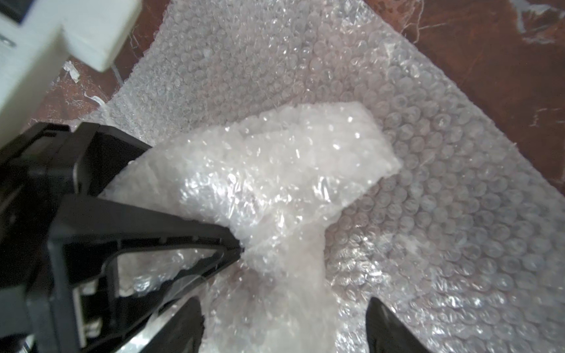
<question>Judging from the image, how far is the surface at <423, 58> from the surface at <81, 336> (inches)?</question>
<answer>About 8.9 inches, straight-line.</answer>
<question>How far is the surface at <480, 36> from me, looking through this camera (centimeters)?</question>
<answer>Somewhere near 14.7 centimeters.</answer>
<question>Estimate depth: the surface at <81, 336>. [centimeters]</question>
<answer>It's 7.4 centimeters away.</answer>
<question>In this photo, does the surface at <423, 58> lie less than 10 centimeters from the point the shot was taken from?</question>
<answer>no</answer>
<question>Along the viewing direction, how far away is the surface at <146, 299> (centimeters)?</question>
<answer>I'd estimate 9.4 centimeters.</answer>
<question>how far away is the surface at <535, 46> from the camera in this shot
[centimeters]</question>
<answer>Close to 13.9 centimeters.</answer>
